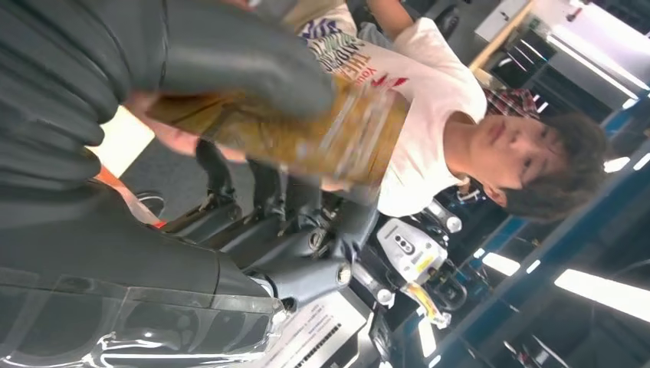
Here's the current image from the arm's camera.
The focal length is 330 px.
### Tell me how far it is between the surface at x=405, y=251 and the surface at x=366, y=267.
about 0.27 m

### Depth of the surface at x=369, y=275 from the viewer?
about 1.96 m

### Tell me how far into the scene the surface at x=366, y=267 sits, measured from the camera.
about 2.00 m

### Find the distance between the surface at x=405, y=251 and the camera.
about 1.89 m

